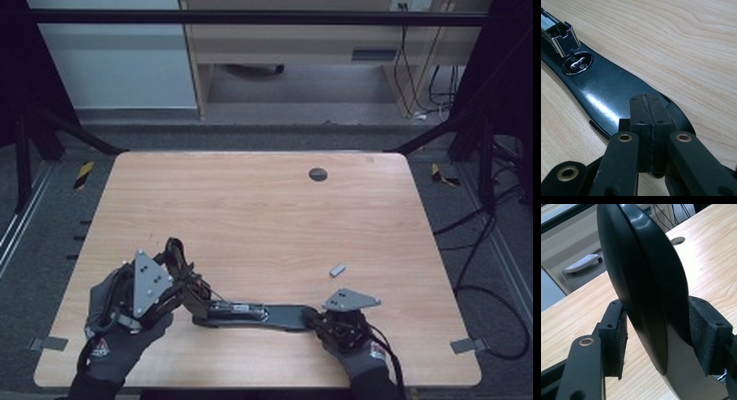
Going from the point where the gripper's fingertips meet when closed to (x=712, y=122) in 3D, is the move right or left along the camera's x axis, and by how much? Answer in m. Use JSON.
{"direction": "right", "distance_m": 0.048}

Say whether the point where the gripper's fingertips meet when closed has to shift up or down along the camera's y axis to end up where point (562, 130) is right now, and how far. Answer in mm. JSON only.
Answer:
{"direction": "down", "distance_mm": 18}

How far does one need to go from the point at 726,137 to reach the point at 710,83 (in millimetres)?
45

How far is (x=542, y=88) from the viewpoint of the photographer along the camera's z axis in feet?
0.517

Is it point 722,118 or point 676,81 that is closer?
point 722,118

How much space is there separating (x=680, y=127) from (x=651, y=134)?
28 millimetres

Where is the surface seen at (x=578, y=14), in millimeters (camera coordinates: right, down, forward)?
(-78, -108, 223)

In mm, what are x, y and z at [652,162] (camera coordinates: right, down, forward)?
(6, 27, 76)

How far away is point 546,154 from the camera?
0.122 meters

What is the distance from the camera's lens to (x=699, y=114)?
0.130 metres

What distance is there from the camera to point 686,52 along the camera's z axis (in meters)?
0.166

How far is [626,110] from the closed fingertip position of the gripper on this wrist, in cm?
1.3

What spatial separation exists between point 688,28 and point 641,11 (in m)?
0.063

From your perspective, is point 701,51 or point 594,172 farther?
point 701,51

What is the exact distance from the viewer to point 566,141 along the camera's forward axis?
0.127m

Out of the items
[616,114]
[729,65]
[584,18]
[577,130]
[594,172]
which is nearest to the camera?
[594,172]

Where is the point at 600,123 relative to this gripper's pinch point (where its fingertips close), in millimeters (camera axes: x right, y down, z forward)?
(-29, 11, 7)

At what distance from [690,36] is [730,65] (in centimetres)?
5.0

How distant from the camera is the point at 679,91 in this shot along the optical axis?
14.3 cm

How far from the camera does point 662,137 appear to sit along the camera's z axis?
0.241 feet

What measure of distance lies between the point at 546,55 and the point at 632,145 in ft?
0.452

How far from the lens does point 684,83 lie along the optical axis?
14.7cm

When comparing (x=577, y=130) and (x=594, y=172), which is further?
(x=577, y=130)

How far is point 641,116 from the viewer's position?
0.078 metres

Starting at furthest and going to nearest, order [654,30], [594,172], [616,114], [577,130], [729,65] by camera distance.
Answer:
[654,30]
[729,65]
[577,130]
[616,114]
[594,172]

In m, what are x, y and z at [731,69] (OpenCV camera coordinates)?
(0.076, -0.024, 0.151)

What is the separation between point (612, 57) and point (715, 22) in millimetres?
112
